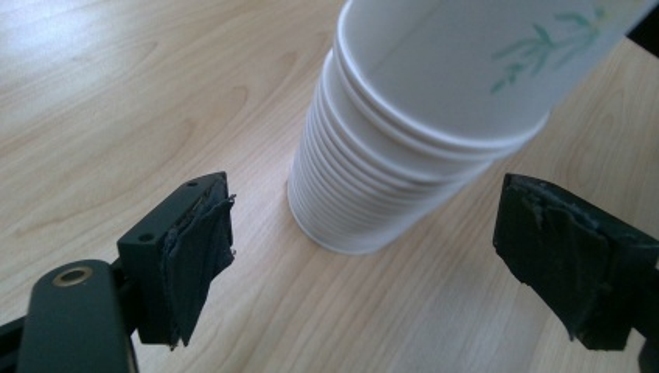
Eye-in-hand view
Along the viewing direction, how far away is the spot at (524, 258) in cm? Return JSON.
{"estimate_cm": 9.1}
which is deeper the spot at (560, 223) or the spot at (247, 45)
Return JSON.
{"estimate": "spot at (247, 45)"}
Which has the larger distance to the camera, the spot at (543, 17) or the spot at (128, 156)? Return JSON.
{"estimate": "spot at (128, 156)"}
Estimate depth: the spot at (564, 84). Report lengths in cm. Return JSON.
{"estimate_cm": 8.5}
